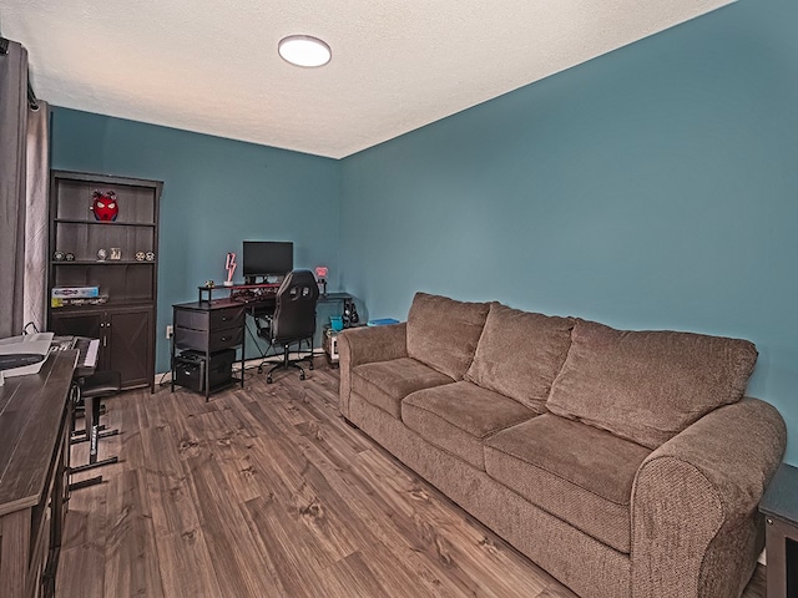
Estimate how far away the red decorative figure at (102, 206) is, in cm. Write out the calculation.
Edges: (105, 191), (105, 222)
True size: about 26.5 cm
Size in pixels = 222 - 191 = 31 px
Focal length: about 410 px
Depth = focal length * true size / size in pixels = 410 * 26.5 / 31 = 350.5 cm
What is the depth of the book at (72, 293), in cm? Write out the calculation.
Edges: (51, 293), (99, 292)
True size: about 39.4 cm
Size in pixels = sqrt((99 - 51)^2 + (293 - 292)^2) = 48 px
Depth = focal length * true size / size in pixels = 410 * 39.4 / 48 = 336.5 cm
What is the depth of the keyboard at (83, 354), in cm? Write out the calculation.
Edges: (50, 351), (99, 351)
True size: about 25.5 cm
Size in pixels = 99 - 50 = 49 px
Depth = focal length * true size / size in pixels = 410 * 25.5 / 49 = 213.4 cm
